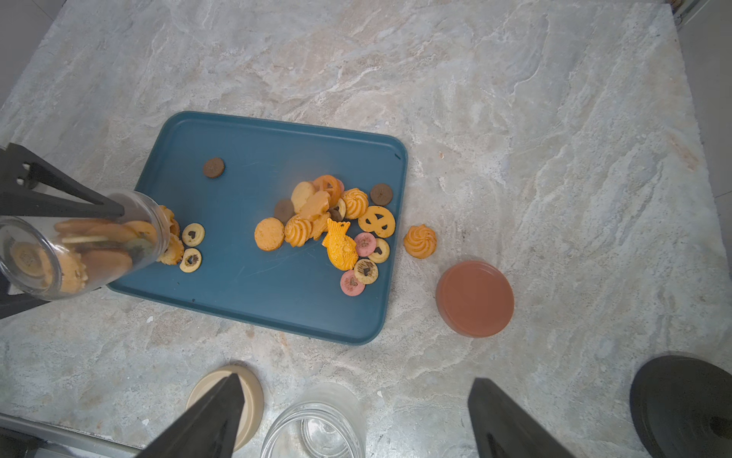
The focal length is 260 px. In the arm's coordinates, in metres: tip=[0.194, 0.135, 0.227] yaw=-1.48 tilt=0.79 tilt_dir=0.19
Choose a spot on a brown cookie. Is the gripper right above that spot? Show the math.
Brown cookie: at (214, 164)
Spot straight below the gripper: (373, 353)
Error right in the image ≈ -0.233 m
Error up in the image ≈ 0.240 m
Image right, in the arm's axes = (cos(yaw), sin(yaw)) = (cos(-1.48), sin(-1.48)) = (0.091, -0.996)
Image up, in the arm's axes = (-sin(yaw), cos(yaw)) = (0.996, 0.091)
Move = error right × image right + error up × image up = -0.233 × (0.091, -0.996) + 0.240 × (0.996, 0.091) = (0.218, 0.254) m
Target = tip + move = (0.194, 0.135) + (0.218, 0.254) = (0.412, 0.389) m
Distance to move = √(0.218² + 0.254²) = 0.335 m
Lined up (within 0.02 m)? 0.335 ≥ 0.02, so no
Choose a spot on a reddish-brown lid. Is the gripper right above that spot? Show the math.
Reddish-brown lid: at (474, 288)
Spot straight below the gripper: (373, 353)
Error right in the image ≈ 0.118 m
Error up in the image ≈ 0.068 m
Image right, in the arm's axes = (cos(yaw), sin(yaw)) = (cos(-1.48), sin(-1.48)) = (0.091, -0.996)
Image up, in the arm's axes = (-sin(yaw), cos(yaw)) = (0.996, 0.091)
Move = error right × image right + error up × image up = 0.118 × (0.091, -0.996) + 0.068 × (0.996, 0.091) = (0.078, -0.111) m
Target = tip + move = (0.194, 0.135) + (0.078, -0.111) = (0.272, 0.024) m
Distance to move = √(0.078² + (-0.111)²) = 0.136 m
Lined up (within 0.02 m)? 0.136 ≥ 0.02, so no
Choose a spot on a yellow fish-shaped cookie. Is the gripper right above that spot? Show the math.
Yellow fish-shaped cookie: at (339, 244)
Spot straight below the gripper: (373, 353)
Error right in the image ≈ -0.040 m
Error up in the image ≈ 0.116 m
Image right, in the arm's axes = (cos(yaw), sin(yaw)) = (cos(-1.48), sin(-1.48)) = (0.091, -0.996)
Image up, in the arm's axes = (-sin(yaw), cos(yaw)) = (0.996, 0.091)
Move = error right × image right + error up × image up = -0.040 × (0.091, -0.996) + 0.116 × (0.996, 0.091) = (0.112, 0.050) m
Target = tip + move = (0.194, 0.135) + (0.112, 0.050) = (0.306, 0.185) m
Distance to move = √(0.112² + 0.050²) = 0.123 m
Lined up (within 0.02 m)? 0.123 ≥ 0.02, so no
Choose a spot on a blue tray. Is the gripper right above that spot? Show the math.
Blue tray: at (278, 290)
Spot straight below the gripper: (373, 353)
Error right in the image ≈ -0.120 m
Error up in the image ≈ 0.068 m
Image right, in the arm's axes = (cos(yaw), sin(yaw)) = (cos(-1.48), sin(-1.48)) = (0.091, -0.996)
Image up, in the arm's axes = (-sin(yaw), cos(yaw)) = (0.996, 0.091)
Move = error right × image right + error up × image up = -0.120 × (0.091, -0.996) + 0.068 × (0.996, 0.091) = (0.057, 0.126) m
Target = tip + move = (0.194, 0.135) + (0.057, 0.126) = (0.251, 0.261) m
Distance to move = √(0.057² + 0.126²) = 0.138 m
Lined up (within 0.02 m)? 0.138 ≥ 0.02, so no
